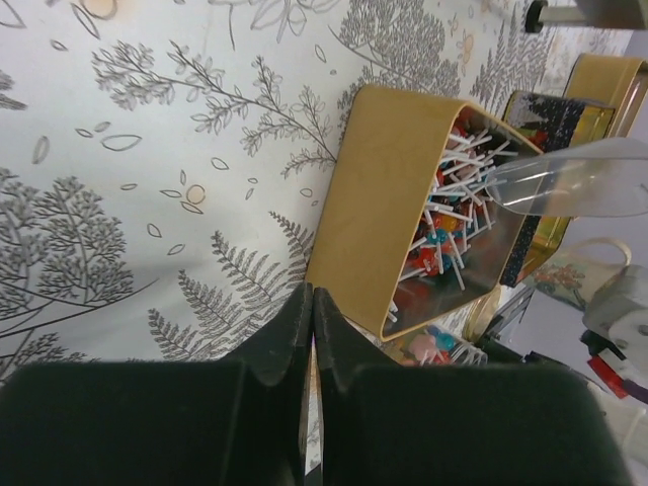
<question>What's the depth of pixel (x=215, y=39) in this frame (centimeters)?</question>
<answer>12.6</answer>
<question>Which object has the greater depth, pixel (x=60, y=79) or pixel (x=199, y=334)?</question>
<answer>pixel (x=199, y=334)</answer>
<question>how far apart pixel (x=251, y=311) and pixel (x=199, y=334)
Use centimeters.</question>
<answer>2.8</answer>
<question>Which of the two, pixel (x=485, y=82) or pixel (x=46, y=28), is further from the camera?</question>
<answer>pixel (x=485, y=82)</answer>
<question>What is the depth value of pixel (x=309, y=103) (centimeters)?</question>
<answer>16.6</answer>
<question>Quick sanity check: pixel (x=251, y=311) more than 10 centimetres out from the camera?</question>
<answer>Yes</answer>
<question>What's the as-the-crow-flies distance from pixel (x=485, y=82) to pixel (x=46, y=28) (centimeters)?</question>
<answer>27.3</answer>
